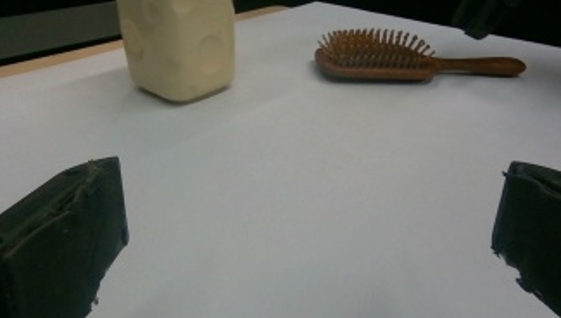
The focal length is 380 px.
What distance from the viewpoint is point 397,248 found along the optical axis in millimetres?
206

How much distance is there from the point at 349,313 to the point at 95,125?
0.247m

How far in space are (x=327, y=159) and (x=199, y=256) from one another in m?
0.122

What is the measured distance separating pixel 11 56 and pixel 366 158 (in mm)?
1724

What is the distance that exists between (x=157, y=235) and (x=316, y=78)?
0.263 meters

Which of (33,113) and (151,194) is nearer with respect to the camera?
(151,194)

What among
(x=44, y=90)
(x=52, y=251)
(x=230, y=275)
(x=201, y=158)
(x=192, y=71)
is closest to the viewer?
(x=52, y=251)

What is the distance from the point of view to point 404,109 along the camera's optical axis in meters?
0.351

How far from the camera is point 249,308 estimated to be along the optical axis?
17.0 cm

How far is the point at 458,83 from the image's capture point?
41.0 cm

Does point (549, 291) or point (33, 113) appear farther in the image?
point (33, 113)

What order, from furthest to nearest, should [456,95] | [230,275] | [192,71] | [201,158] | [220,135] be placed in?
[456,95]
[192,71]
[220,135]
[201,158]
[230,275]

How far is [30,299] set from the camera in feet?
0.198

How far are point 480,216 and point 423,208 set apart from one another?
0.112ft

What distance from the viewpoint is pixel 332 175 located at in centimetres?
25.9

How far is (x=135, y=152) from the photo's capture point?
0.271 metres

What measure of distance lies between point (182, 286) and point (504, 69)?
1.381 feet

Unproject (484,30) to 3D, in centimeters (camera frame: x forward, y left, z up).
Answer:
(39.1, -21.2, 13.4)

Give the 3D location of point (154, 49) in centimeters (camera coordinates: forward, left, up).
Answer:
(31.2, 10.6, 9.2)

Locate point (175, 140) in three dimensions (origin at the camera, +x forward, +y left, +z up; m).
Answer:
(0.289, 0.082, 0.014)

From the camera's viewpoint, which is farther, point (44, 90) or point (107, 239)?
point (44, 90)

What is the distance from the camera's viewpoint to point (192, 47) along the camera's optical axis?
314 mm

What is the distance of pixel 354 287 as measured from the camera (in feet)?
0.600
